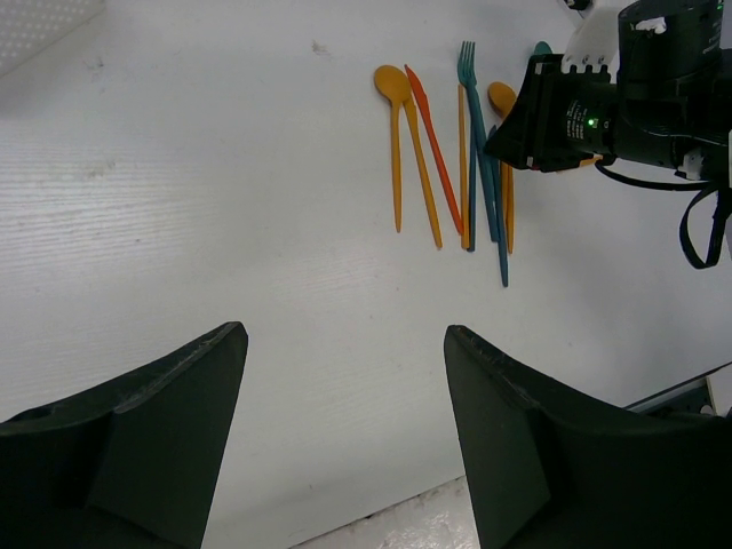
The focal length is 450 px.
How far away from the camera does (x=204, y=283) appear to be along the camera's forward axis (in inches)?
14.29

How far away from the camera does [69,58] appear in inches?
13.49

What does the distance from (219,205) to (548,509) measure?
0.355m

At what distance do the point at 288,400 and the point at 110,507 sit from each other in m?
0.315

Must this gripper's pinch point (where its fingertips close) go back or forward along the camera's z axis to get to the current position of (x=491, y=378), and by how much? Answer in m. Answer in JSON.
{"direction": "back", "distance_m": 0.051}

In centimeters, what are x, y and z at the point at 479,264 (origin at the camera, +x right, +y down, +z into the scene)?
(12.6, -1.8, 47.7)

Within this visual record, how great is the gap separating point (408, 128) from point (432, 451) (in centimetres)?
32.4

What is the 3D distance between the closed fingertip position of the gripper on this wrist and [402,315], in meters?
0.286

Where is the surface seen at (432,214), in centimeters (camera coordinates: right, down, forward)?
(7.2, -6.8, 45.7)

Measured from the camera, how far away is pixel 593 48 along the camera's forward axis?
0.361 m

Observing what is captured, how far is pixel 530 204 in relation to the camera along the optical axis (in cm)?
51.7

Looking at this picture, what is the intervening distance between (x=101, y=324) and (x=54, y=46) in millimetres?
217

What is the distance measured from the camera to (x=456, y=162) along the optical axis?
0.482 m

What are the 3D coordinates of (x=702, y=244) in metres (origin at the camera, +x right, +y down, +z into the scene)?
(0.500, -0.054, 0.648)

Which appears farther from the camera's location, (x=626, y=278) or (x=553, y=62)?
(x=626, y=278)

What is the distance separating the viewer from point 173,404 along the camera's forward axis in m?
0.094

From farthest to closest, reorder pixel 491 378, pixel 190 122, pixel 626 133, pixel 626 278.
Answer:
pixel 626 278 → pixel 190 122 → pixel 626 133 → pixel 491 378

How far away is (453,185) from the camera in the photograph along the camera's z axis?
0.476 meters

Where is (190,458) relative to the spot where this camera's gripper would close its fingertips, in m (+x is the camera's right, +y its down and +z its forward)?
(-0.035, 0.024, -0.046)

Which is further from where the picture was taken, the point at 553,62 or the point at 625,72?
the point at 553,62

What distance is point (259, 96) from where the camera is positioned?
1.316 feet

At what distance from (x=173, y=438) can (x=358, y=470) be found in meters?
0.332

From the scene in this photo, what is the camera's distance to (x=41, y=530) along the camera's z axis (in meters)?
0.060

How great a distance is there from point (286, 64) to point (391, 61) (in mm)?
116

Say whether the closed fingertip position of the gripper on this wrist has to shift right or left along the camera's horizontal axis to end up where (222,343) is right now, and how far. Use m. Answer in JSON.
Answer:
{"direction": "left", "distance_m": 0.034}

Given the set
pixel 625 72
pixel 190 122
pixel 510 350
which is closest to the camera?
pixel 625 72

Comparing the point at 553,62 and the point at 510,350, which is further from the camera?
the point at 510,350
